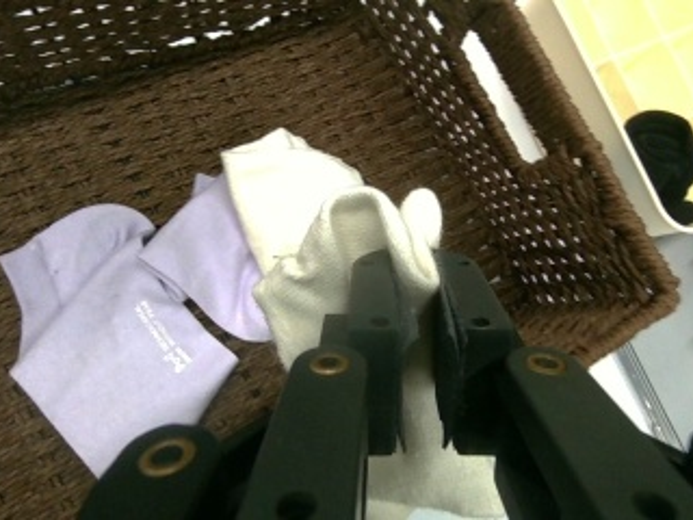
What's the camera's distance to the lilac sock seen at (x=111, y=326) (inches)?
9.9
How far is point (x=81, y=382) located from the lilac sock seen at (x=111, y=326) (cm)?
3.1
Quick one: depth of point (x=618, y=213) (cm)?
21.9
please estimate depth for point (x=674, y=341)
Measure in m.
0.357
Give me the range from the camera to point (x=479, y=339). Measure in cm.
7.6
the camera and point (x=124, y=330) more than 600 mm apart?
no
